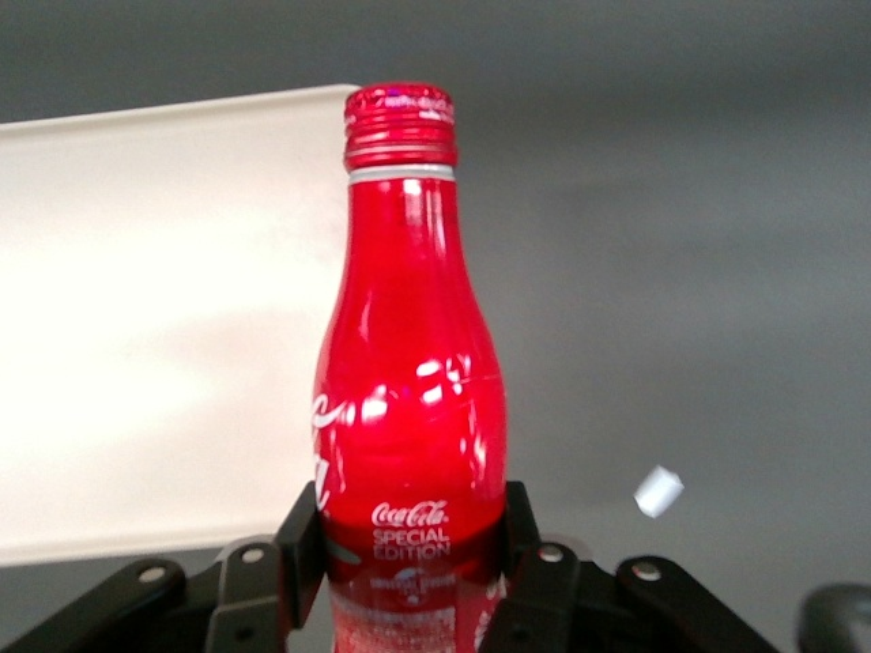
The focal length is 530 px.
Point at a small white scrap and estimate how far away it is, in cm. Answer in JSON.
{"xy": [658, 493], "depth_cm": 34.6}
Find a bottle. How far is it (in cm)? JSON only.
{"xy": [408, 393], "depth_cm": 11.7}
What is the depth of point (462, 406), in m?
0.121
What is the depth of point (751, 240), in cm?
31.3
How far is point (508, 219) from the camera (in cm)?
31.0
